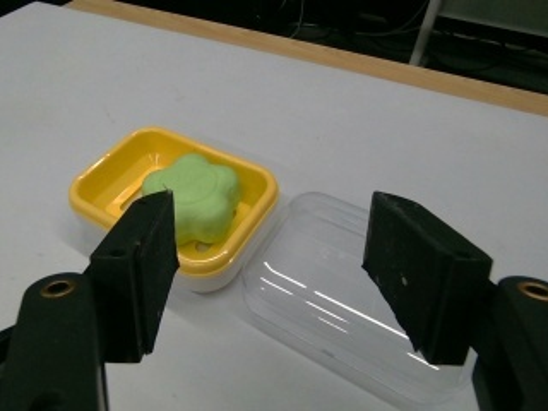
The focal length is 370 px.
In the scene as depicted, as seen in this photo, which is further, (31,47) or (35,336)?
(31,47)

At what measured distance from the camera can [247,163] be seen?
0.855ft

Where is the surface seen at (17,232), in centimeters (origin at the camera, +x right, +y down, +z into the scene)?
(-19.2, 2.0, 26.2)

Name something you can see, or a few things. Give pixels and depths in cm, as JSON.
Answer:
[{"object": "green flower-shaped soap", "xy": [194, 201], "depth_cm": 22.3}, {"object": "yellow rectangular dish", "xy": [91, 184], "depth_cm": 25.4}]

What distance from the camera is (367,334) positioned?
0.722 ft

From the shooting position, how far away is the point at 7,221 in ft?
0.878

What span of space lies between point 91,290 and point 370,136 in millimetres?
307

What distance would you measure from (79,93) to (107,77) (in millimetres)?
37

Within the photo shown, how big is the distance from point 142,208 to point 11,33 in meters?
0.556

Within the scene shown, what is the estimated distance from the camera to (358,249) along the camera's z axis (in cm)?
25.8

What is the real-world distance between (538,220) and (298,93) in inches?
8.92

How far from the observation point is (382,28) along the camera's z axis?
1.808 meters

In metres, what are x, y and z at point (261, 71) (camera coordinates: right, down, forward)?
(-0.015, -0.148, 0.409)

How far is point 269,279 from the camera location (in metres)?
0.241

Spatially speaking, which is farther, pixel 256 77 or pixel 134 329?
pixel 256 77

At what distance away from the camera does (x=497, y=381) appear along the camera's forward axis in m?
0.069

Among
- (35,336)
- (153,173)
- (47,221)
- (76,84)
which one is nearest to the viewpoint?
(35,336)

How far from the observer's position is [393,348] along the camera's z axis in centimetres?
21.5
